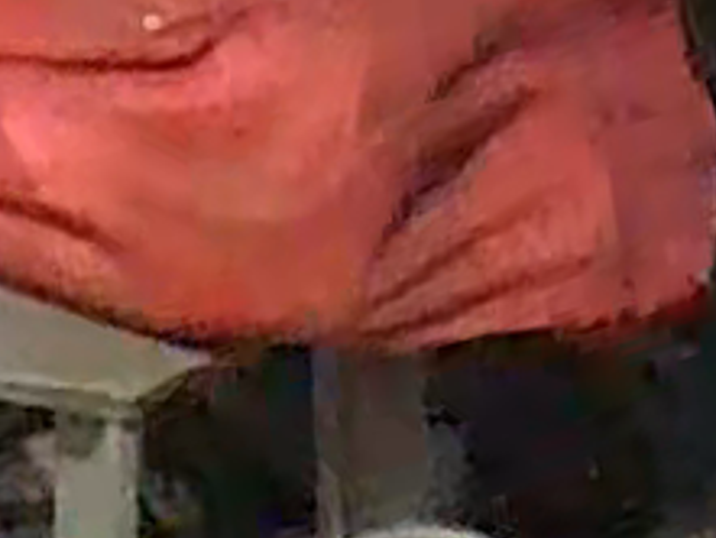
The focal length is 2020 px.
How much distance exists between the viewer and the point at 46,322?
785 millimetres

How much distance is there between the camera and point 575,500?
1.093 meters

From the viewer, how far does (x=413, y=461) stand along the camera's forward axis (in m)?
0.931

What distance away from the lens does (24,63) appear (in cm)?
77.8

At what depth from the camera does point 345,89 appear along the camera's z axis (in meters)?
0.747

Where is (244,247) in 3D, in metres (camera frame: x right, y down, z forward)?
(-0.042, -0.008, 0.751)

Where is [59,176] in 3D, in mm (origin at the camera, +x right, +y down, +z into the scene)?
(-113, -35, 763)

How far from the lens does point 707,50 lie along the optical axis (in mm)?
926

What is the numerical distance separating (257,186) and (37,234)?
91mm

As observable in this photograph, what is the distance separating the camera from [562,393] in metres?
1.097

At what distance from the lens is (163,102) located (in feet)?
2.472

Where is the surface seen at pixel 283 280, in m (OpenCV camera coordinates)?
(-0.028, 0.004, 0.752)

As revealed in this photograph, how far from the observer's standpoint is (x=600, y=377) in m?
1.096
